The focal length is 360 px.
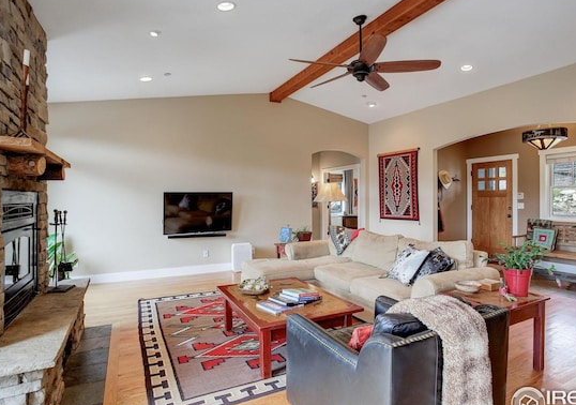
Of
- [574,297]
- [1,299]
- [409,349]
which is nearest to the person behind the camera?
[409,349]

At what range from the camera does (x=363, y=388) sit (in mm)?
1519

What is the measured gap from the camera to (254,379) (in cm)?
258

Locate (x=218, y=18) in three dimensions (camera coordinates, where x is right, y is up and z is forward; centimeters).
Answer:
(-66, 175, 349)

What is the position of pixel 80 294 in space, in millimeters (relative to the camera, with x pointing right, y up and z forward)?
(-1794, -797, 3143)

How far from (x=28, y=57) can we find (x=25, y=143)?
679mm

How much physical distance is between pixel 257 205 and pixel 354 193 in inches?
119

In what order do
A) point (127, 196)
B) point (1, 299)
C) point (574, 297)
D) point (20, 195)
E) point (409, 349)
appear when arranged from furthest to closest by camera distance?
point (127, 196)
point (574, 297)
point (20, 195)
point (1, 299)
point (409, 349)

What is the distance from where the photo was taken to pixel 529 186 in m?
6.66

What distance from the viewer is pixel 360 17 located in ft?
12.4

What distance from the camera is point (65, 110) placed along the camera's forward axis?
17.9 feet

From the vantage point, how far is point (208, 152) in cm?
635

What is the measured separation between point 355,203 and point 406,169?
210 cm

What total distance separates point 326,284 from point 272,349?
130 centimetres

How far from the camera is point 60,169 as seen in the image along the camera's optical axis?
3.25 meters

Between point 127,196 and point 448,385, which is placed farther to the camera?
point 127,196

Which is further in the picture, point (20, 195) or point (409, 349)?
point (20, 195)

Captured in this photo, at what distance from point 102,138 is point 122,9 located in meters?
3.05

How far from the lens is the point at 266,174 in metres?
6.81

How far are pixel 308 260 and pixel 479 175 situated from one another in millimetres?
5096

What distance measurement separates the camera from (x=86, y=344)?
3264mm

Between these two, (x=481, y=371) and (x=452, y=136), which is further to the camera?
(x=452, y=136)

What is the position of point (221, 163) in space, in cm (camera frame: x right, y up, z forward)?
(-119, 69, 645)
